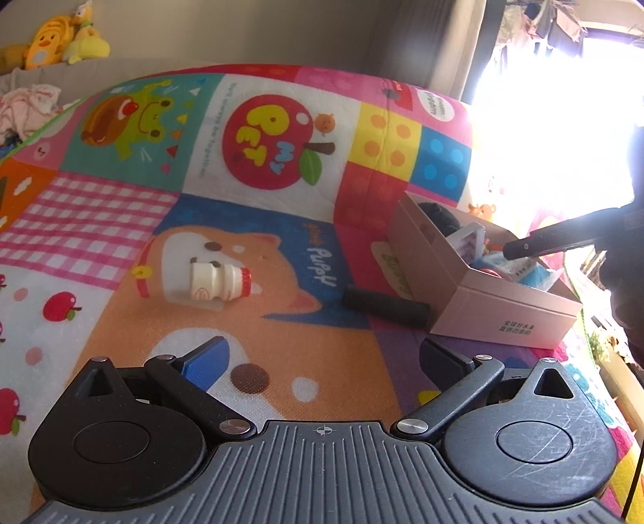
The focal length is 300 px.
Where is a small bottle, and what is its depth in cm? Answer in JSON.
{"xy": [229, 282], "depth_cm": 19.8}
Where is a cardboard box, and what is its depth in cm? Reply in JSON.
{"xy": [473, 304], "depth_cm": 22.8}
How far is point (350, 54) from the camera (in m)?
1.00
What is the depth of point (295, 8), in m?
0.86
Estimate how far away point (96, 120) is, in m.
0.29
